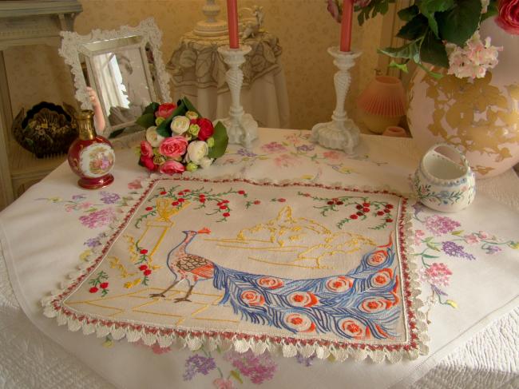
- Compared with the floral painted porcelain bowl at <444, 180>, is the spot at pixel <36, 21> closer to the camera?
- no
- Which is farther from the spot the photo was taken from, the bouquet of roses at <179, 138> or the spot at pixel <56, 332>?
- the bouquet of roses at <179, 138>
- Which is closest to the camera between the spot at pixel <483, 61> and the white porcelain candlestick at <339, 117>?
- the spot at pixel <483, 61>
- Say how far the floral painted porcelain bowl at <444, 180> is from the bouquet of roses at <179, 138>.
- 0.446 metres
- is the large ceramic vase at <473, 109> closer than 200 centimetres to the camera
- yes
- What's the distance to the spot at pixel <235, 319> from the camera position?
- 0.936 metres
